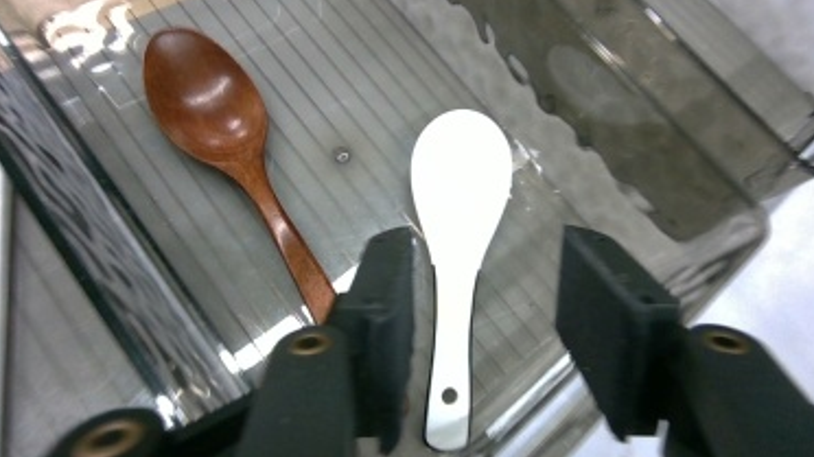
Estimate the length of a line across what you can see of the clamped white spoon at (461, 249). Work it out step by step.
Real size ~ 13.5 cm
Endpoints: (461, 110), (461, 447)
Size in the image = 447 - 110 = 337 px
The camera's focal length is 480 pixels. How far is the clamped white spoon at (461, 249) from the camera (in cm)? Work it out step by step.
Depth = focal length * real size / size in the image = 480 * 13.5 / 337 = 19.2 cm
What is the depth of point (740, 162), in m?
0.178
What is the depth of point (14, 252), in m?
0.174
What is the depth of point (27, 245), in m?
0.176
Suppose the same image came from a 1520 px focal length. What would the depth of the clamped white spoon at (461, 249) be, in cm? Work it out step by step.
Depth = focal length * real size / size in the image = 1520 * 13.5 / 337 = 60.9 cm
